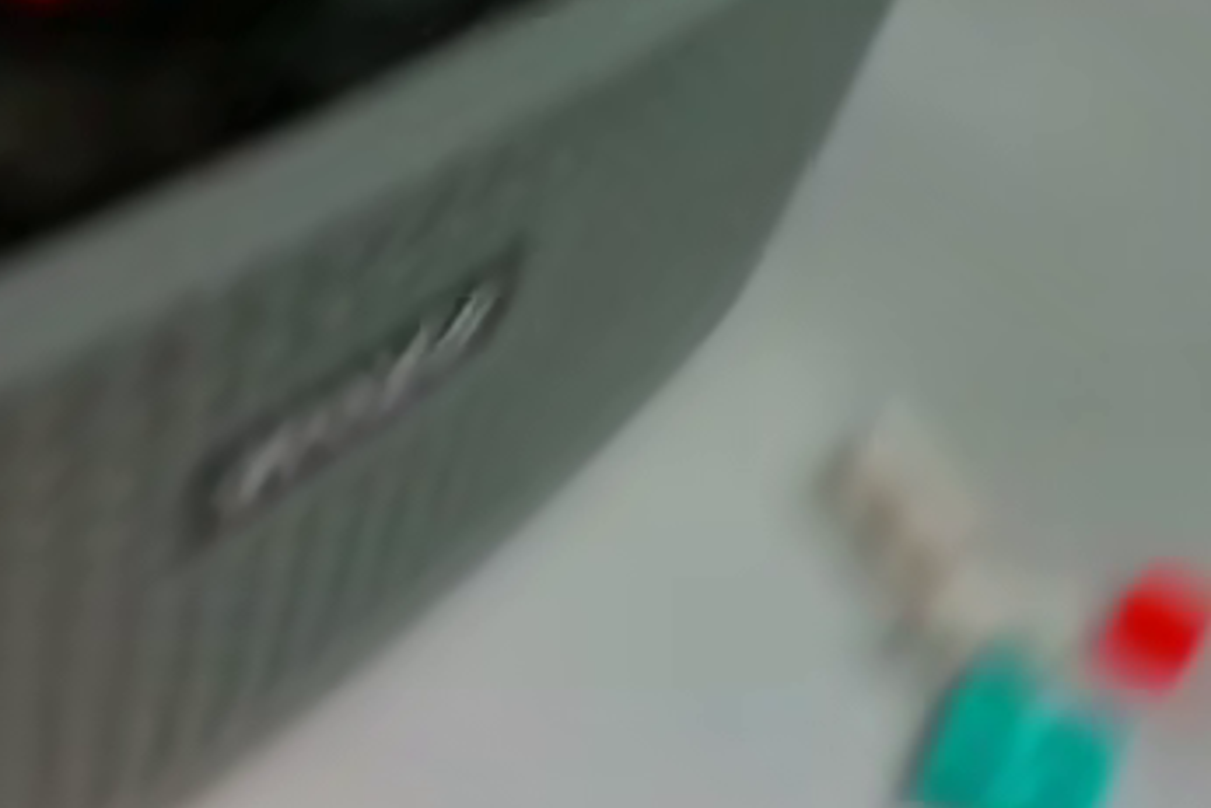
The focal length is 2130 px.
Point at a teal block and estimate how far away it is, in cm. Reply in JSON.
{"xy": [1016, 767], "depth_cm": 37.9}
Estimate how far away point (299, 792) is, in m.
0.34
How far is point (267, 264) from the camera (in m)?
0.20
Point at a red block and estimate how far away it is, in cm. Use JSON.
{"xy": [1156, 627], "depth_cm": 41.9}
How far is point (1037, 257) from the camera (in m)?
0.49
